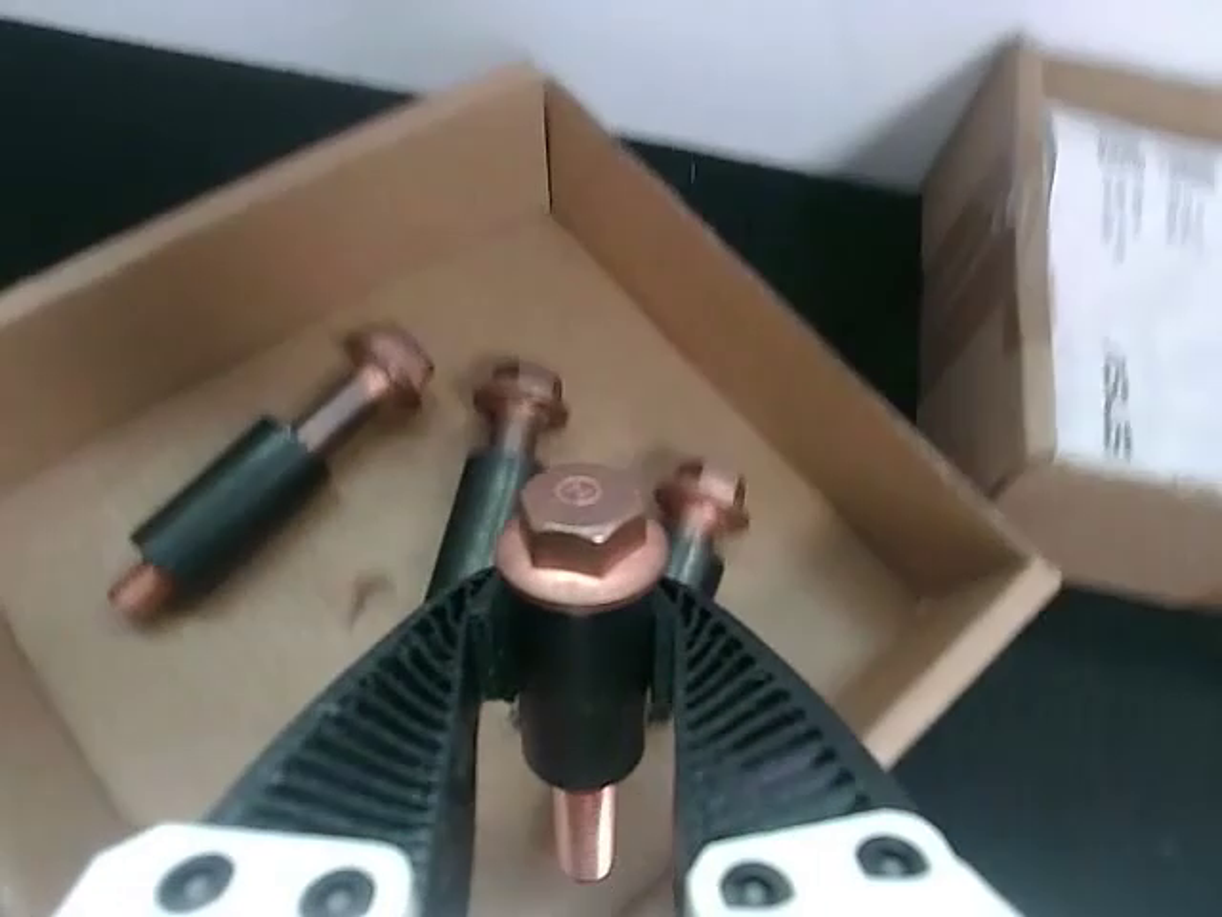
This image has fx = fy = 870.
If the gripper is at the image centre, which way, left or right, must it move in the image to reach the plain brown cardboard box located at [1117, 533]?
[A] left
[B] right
[B]
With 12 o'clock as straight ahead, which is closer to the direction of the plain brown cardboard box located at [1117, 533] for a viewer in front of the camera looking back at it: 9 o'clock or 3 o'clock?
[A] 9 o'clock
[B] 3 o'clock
[A]
